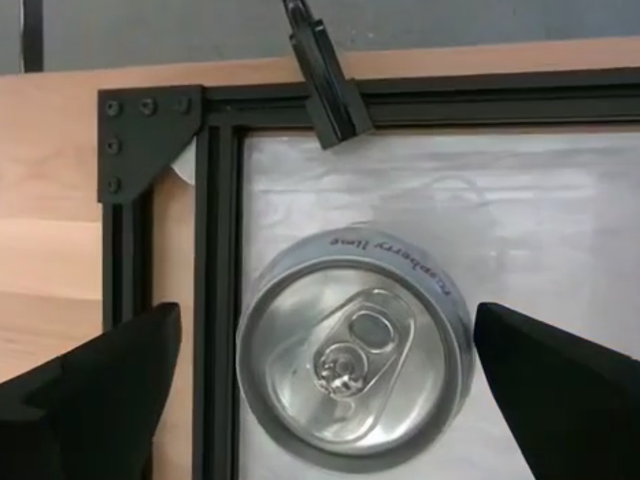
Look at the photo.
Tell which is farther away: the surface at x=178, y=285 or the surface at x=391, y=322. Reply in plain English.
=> Ranking the surface at x=178, y=285 and the surface at x=391, y=322 by depth, the farther comes out as the surface at x=178, y=285.
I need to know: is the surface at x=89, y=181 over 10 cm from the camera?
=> Yes
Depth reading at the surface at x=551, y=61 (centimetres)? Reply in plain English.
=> The estimated depth of the surface at x=551, y=61 from the camera is 20.5 cm.
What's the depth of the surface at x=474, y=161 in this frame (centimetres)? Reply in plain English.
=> Measured from the camera, the surface at x=474, y=161 is 22.0 cm away.
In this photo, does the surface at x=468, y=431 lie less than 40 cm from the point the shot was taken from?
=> Yes
